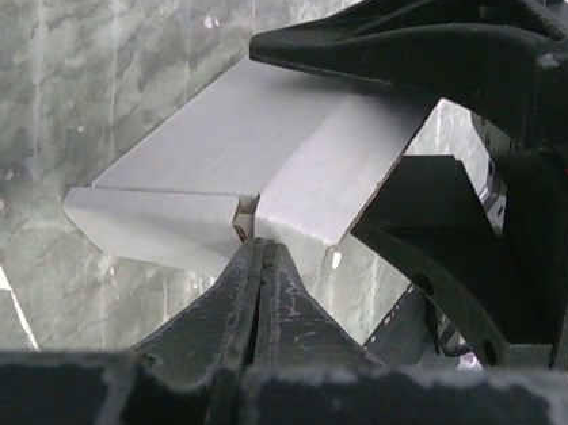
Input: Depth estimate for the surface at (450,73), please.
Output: 0.143 m
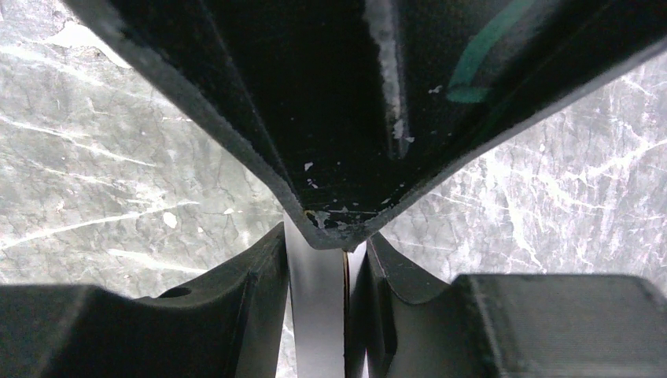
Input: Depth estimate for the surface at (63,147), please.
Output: 0.150 m
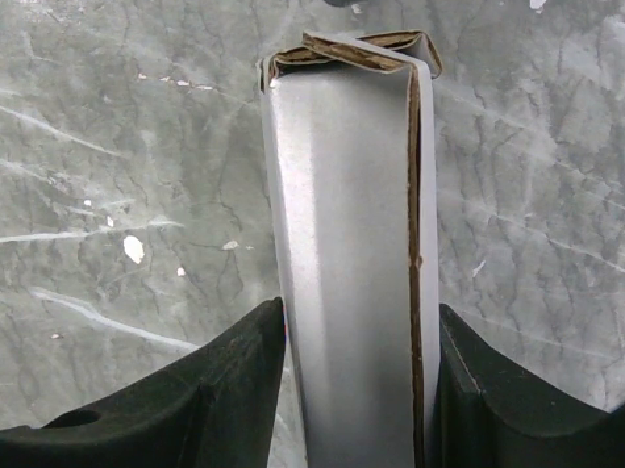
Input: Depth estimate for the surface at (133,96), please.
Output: 0.167 m
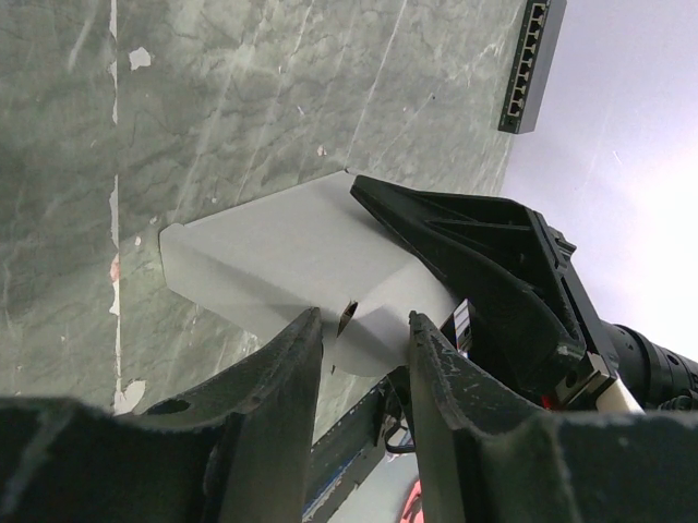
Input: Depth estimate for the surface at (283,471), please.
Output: 0.088 m
